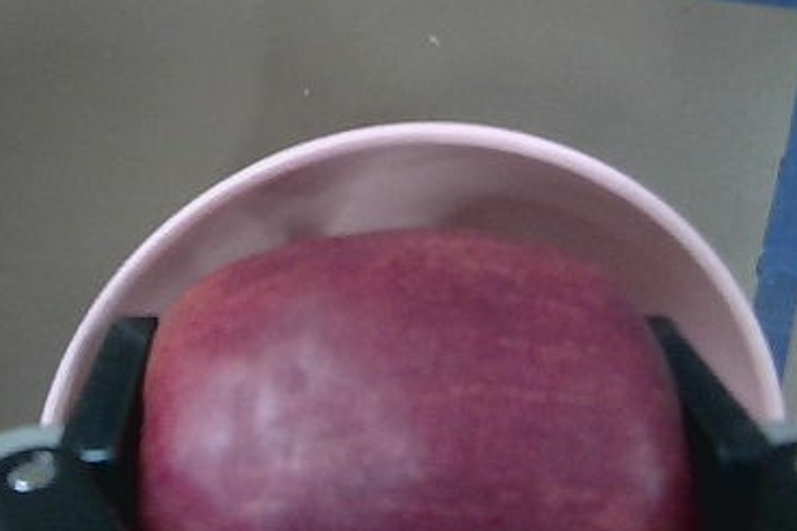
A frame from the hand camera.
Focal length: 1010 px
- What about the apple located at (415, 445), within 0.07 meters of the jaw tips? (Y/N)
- Y.
